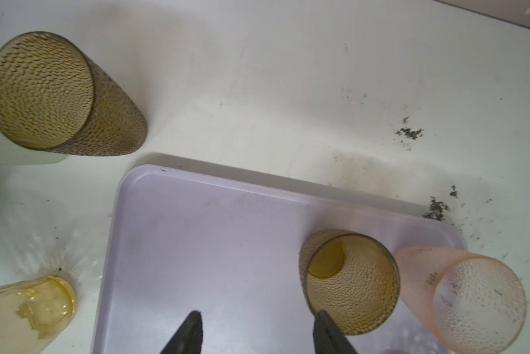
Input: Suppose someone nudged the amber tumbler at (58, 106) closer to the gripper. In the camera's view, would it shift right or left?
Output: Right.
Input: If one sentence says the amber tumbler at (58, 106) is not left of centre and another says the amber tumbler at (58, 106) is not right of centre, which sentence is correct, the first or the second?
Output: The second.
